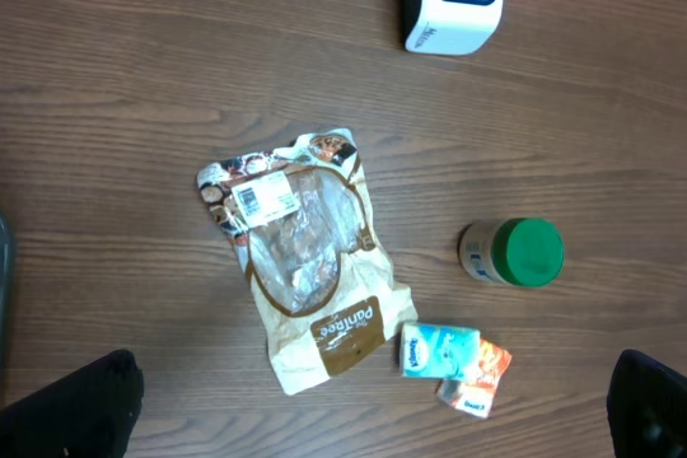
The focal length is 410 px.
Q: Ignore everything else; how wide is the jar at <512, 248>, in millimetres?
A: Around 61 mm
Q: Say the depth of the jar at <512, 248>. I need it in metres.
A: Around 0.377 m
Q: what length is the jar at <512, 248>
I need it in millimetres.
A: Around 102 mm
